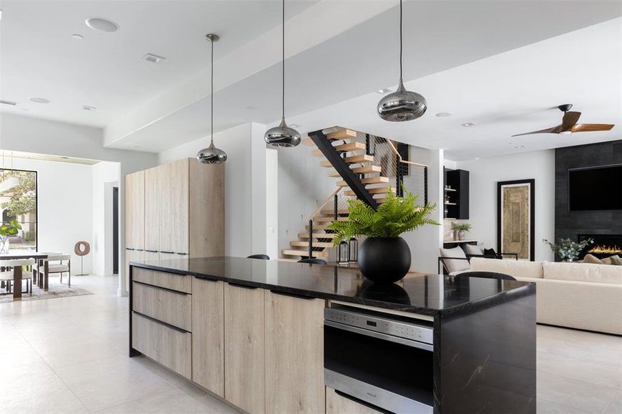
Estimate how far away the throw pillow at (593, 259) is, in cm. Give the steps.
Edge pixels: (582, 260), (603, 262)
True size ≈ 24.9 cm
Size in pixels = √((603 − 582)² + (262 − 260)²) = 21 px
Focal length ≈ 420 px
Depth = focal length × true size ÷ size in pixels = 420 × 24.9 ÷ 21 = 498.0 cm
